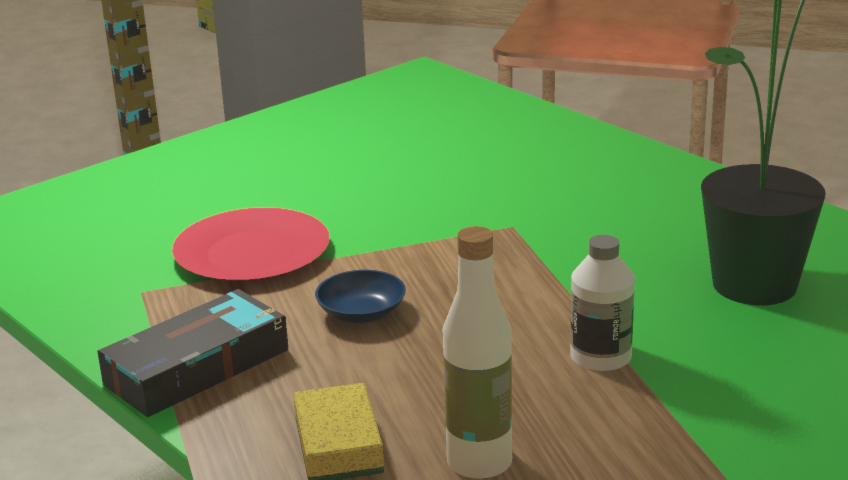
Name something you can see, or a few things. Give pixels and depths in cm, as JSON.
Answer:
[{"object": "bottle", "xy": [602, 307], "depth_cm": 137.9}, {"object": "box", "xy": [192, 351], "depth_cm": 139.2}]

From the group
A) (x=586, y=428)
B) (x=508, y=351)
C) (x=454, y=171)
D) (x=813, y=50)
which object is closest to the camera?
(x=508, y=351)

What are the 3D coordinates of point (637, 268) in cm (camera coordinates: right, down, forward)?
(24.3, 3.2, 160.1)

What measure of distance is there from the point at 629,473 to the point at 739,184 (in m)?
0.40

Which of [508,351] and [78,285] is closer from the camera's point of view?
[508,351]

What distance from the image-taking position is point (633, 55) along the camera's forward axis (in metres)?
2.69

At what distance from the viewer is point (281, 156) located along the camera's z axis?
75.46 inches

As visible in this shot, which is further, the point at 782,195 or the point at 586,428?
the point at 782,195

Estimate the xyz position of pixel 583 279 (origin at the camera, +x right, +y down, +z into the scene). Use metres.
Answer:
(0.157, 0.039, 1.382)

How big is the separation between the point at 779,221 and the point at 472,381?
0.42 m

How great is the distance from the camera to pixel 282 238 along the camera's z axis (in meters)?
1.69

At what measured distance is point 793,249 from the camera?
147.9 cm

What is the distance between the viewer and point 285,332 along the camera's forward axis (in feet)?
4.78

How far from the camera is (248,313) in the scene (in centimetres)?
145.5

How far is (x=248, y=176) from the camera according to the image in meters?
1.86

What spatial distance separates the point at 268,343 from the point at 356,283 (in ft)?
0.51

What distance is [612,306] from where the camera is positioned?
137.9 cm

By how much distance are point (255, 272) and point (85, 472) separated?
89.0 cm
